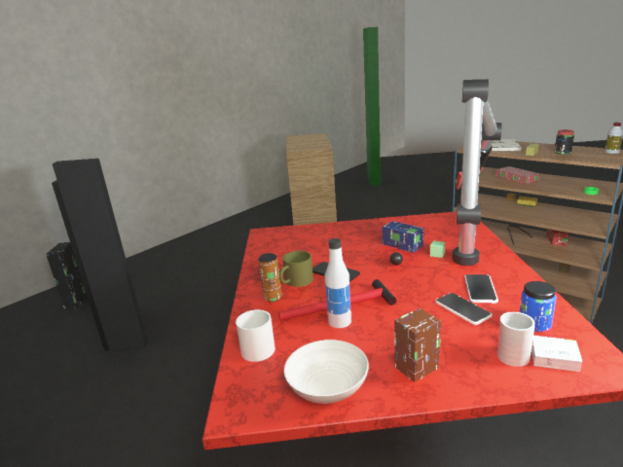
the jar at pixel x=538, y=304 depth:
1022 mm
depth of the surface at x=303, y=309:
1199 mm
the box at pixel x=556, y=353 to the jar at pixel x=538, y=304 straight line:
127 mm
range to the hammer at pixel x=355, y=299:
1232 mm
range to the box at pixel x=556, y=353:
937 mm
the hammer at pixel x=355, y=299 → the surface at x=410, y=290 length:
173 mm
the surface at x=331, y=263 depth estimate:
1095 mm
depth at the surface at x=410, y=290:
1285 mm
